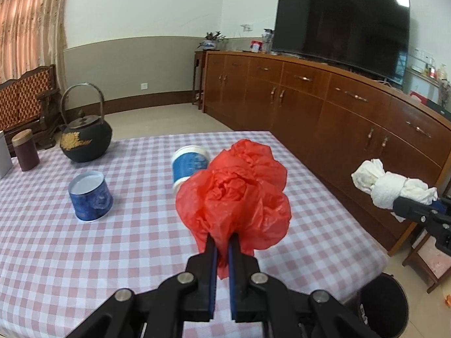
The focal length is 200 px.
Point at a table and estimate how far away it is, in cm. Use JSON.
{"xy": [64, 243], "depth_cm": 22.4}
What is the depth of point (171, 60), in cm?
211.6
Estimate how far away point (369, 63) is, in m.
0.790
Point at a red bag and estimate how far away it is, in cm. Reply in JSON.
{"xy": [234, 201], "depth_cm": 11.1}
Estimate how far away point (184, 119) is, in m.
2.022
